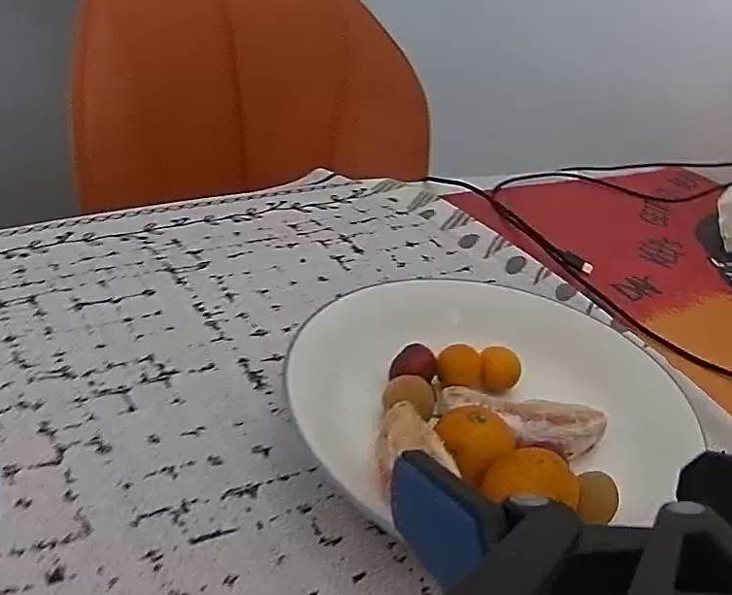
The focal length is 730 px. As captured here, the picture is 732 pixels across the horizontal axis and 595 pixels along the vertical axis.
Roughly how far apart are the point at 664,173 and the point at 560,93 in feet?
0.932

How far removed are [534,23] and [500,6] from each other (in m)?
0.079

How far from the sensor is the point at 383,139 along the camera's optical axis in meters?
0.888

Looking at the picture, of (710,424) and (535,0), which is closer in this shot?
(710,424)

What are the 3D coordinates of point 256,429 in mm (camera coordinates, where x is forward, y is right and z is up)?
(333, -50, -62)

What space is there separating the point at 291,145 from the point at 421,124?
0.172m

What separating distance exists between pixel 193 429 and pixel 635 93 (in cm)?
85.9

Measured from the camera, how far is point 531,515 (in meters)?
0.099

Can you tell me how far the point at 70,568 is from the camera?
0.798ft

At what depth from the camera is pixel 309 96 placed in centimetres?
86.9

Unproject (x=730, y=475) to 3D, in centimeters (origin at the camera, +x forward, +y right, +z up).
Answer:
(17.0, 9.9, -4.5)

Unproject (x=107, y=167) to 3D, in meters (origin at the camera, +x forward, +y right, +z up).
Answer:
(0.655, -0.245, 0.126)

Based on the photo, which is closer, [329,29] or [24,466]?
[24,466]

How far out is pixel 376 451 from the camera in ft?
1.027

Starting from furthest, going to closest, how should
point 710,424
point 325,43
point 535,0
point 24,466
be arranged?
point 535,0 → point 325,43 → point 710,424 → point 24,466

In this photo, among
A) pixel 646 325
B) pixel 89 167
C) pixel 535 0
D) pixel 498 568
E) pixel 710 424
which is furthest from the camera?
pixel 535 0

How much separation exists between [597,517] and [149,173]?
0.570 meters

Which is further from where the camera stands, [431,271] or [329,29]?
[329,29]

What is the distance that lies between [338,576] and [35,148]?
1574mm

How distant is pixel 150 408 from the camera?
1.071 feet

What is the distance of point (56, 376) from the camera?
335mm

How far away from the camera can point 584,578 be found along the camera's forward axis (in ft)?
0.301

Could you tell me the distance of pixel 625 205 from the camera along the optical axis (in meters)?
0.710
